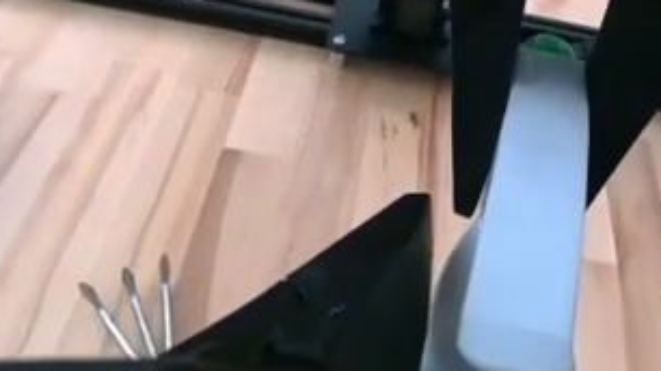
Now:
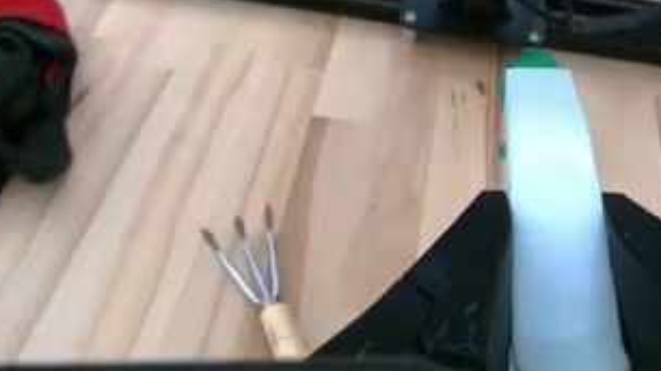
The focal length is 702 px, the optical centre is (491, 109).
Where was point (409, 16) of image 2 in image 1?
[337, 38]
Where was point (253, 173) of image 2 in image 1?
[150, 214]
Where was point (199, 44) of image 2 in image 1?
[95, 62]
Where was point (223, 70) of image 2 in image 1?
[121, 93]
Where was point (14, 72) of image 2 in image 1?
out of view
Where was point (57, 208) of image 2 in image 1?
out of view
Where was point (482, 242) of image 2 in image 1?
on the gripper
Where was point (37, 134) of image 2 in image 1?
out of view
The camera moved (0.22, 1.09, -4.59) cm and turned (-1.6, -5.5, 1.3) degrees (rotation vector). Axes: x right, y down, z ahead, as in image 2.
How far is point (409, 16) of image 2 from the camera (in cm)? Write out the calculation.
Match in image 1: (337, 38)
Lens distortion: small
Without the rotation = (337, 38) rotated by (1.6, 5.5, -1.3) degrees = (404, 22)
Parallax in y = 22 - 16 = 6 px, too small to triangulate
Depth by eye ≈ 58.9 cm
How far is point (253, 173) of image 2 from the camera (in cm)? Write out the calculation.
Match in image 1: (150, 214)
Lens distortion: small
Without the rotation = (150, 214) rotated by (1.6, 5.5, -1.3) degrees = (233, 197)
Parallax in y = 197 - 173 = 24 px
Pixels from centre = 197 - 109 = 88 px
Depth = (focal length * move down - pixels from centre * move ahead) / parallax = (702 * 1.09 - 88 * (-4.59)) / 24 = (765.18 - (-403.92)) / 24 = 1169.1 / 24 = 48.7 cm
